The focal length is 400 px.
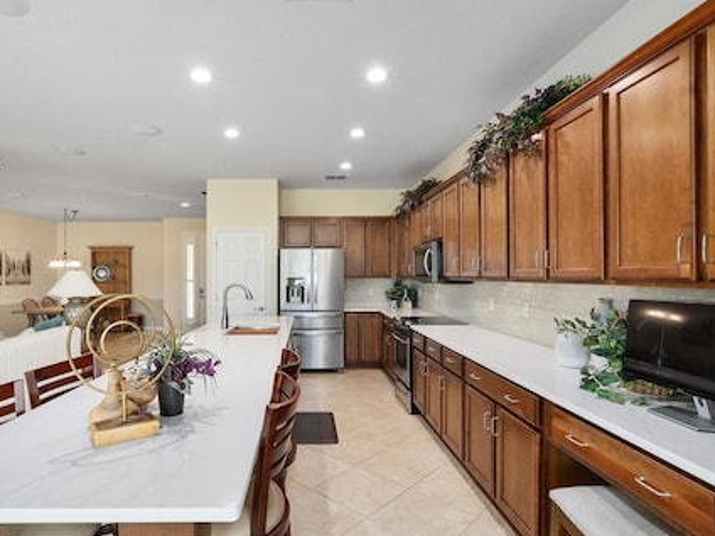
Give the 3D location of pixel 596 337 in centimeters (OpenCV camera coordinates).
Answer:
(114, 35, 206)

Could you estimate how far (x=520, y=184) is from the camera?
270cm

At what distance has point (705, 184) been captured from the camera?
1.52 m

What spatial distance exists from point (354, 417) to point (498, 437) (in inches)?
75.5

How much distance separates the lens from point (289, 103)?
10.6 ft

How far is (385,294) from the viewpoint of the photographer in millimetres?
6448

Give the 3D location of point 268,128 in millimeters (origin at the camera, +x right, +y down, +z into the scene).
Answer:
(-871, -1320, 3753)

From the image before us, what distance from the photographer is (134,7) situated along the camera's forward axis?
1986 millimetres

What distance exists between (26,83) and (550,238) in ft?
12.1

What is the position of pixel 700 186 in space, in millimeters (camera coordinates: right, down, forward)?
(1192, -285, 1538)

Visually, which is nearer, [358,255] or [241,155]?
[241,155]

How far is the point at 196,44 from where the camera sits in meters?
2.35

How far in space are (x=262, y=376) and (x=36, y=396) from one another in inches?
39.6

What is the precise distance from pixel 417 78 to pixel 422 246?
201 cm

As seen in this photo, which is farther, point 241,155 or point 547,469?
point 241,155

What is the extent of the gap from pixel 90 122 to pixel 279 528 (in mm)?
3715

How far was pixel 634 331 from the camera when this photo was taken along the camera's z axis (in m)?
1.85

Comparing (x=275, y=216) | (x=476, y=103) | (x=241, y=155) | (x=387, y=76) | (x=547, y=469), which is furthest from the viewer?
(x=275, y=216)

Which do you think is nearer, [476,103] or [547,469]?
[547,469]

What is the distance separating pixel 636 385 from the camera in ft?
6.03

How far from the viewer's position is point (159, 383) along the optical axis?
1409 mm

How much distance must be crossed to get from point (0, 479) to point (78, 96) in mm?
3007

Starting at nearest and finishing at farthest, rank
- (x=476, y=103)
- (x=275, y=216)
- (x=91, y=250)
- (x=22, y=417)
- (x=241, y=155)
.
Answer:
(x=22, y=417), (x=476, y=103), (x=241, y=155), (x=275, y=216), (x=91, y=250)
